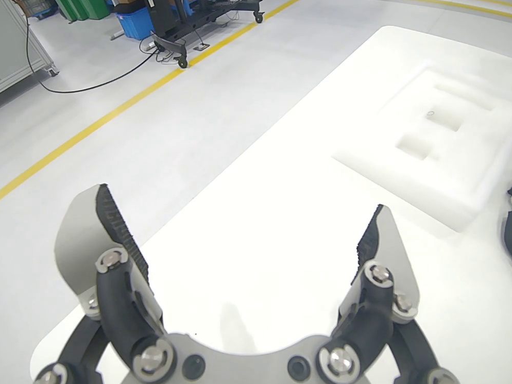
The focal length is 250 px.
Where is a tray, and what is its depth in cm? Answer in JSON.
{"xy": [453, 191], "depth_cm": 29.3}
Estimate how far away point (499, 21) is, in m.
1.88
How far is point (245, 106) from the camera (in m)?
1.56
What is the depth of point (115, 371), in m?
0.24
